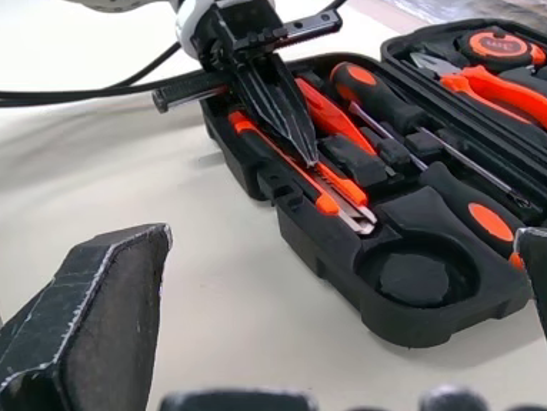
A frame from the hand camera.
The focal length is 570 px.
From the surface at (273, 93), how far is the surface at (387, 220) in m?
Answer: 0.109
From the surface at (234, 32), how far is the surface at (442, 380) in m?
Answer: 0.219
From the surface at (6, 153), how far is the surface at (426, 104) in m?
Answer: 0.276
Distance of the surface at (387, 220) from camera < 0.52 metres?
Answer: Yep
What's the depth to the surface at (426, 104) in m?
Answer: 0.371
